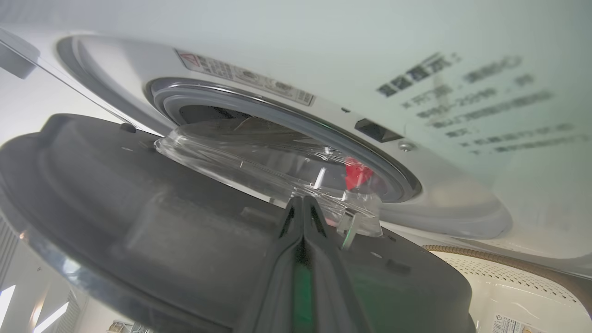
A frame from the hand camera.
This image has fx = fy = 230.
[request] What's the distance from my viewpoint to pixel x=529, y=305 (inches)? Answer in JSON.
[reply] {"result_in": 14.0}
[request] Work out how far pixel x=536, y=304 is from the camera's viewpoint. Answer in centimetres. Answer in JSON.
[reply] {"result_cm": 34.8}
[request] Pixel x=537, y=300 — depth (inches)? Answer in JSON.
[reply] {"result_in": 13.5}
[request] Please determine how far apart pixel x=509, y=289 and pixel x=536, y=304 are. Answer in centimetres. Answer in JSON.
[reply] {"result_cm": 3.9}
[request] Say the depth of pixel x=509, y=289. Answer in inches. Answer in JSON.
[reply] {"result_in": 14.8}
